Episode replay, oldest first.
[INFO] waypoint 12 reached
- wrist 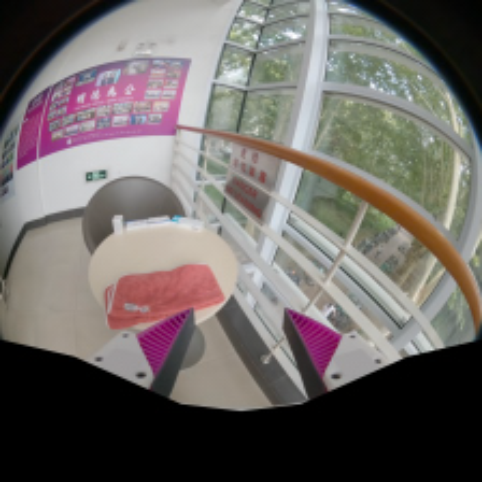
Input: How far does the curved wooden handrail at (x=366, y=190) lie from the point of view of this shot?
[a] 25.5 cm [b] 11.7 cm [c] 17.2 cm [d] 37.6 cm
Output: d
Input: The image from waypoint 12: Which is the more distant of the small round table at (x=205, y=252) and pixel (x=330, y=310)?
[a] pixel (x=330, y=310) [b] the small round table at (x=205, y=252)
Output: a
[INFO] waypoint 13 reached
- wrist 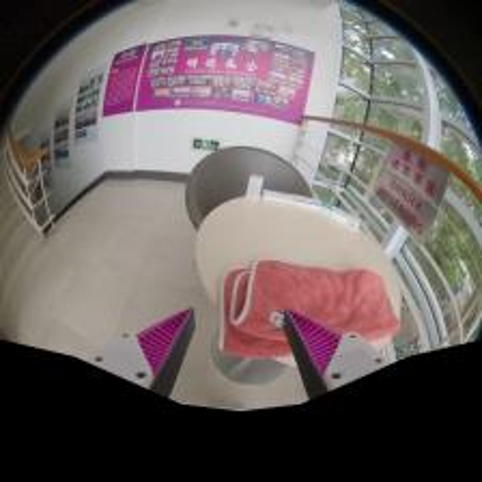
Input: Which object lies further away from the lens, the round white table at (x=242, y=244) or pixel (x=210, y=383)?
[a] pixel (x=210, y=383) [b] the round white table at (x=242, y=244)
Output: a
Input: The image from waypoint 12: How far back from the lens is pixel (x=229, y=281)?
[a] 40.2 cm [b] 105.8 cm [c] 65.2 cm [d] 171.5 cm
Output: c
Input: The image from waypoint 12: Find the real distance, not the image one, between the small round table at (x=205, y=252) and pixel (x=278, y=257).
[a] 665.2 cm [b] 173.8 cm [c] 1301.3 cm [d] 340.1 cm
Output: b
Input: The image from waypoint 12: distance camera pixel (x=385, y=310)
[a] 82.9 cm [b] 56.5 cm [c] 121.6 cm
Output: c
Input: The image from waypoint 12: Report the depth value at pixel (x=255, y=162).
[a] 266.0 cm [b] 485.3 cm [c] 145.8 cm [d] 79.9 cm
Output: d
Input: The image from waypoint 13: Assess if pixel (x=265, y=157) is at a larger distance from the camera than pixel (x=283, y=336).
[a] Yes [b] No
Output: a
